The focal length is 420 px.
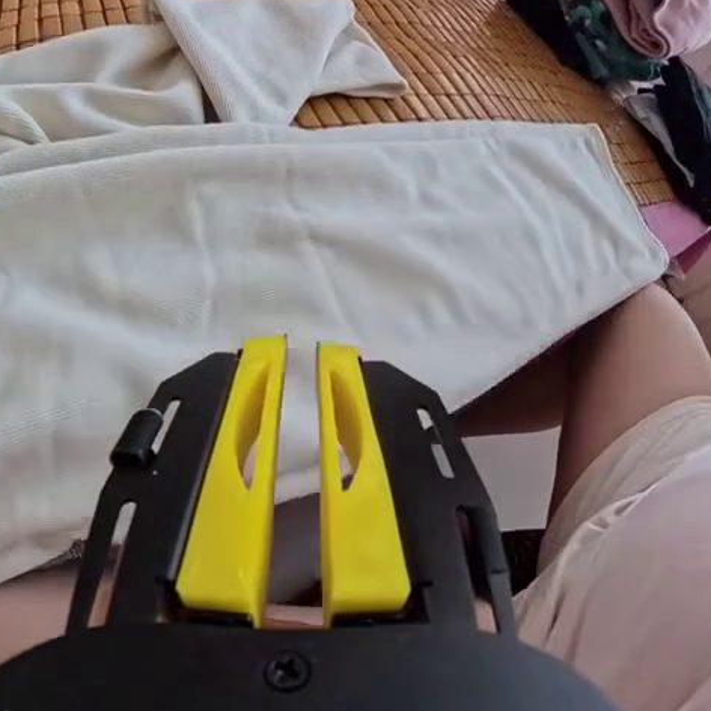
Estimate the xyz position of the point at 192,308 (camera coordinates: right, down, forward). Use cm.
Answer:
(-11.6, -3.4, 28.4)

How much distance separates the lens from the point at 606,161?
59.0 centimetres

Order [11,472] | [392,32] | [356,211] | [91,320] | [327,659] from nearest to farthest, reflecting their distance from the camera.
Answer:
[327,659] < [11,472] < [91,320] < [356,211] < [392,32]

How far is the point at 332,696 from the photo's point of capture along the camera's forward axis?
4.5 centimetres

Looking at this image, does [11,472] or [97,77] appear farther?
[97,77]

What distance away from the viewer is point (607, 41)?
650 millimetres

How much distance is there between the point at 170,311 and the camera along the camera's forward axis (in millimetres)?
277

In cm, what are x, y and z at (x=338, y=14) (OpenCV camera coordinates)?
(-0.9, -40.3, 40.5)

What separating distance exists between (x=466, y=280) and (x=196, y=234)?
0.25m

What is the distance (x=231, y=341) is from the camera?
0.963 feet

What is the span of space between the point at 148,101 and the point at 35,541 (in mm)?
330

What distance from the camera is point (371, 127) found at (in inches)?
15.42

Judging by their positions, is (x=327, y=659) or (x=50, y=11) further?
(x=50, y=11)

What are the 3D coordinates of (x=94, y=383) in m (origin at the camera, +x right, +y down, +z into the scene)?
(-0.166, 0.019, 0.238)

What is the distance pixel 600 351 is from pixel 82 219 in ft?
1.95

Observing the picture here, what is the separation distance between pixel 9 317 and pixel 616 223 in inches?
28.35

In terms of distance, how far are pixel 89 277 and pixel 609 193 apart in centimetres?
69.0

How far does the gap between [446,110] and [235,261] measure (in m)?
0.37

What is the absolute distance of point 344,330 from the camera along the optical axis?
1.095 ft

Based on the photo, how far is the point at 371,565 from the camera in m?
0.07

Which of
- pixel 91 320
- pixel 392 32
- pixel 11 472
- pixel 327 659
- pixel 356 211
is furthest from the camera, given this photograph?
pixel 392 32

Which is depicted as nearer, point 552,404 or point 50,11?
point 50,11

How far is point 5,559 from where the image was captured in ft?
0.62
